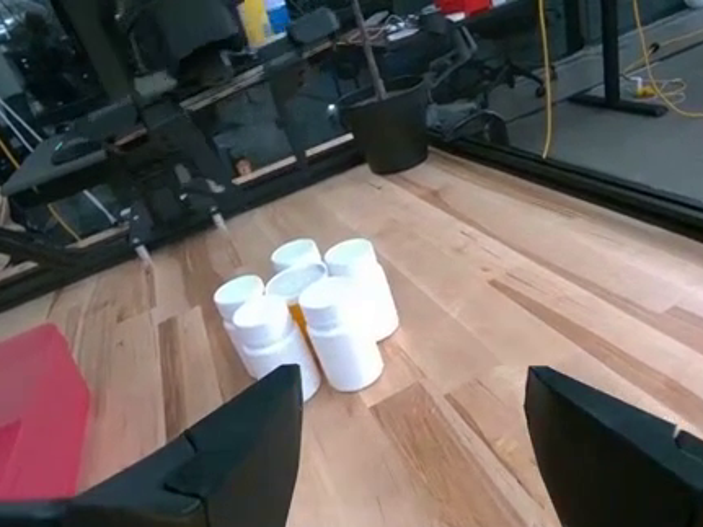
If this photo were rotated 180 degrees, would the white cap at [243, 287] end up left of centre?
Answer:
no
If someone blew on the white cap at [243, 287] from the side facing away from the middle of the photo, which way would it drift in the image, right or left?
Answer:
right
